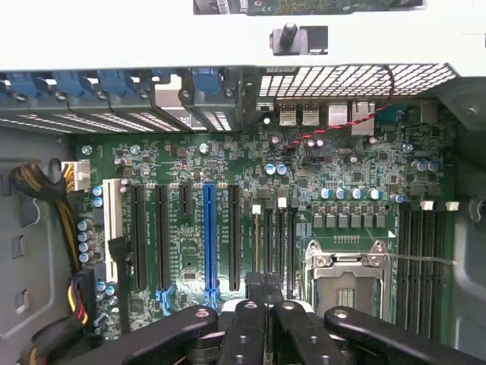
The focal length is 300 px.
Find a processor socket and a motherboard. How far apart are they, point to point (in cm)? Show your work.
Processor socket: at (348, 279), depth ~ 25.4 cm
Motherboard: at (211, 208), depth ~ 24.6 cm
Difference in the image plane ~ 13.1 cm
Depth difference = 25.4 - 24.6 = 0.8 cm
Distance = sqrt(difference in the image plane**2 + depth difference**2) = sqrt(13.1**2 + 0.8**2) = 13.1 cm
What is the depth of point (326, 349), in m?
0.077
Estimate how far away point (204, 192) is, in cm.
24.6
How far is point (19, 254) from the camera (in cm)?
20.2
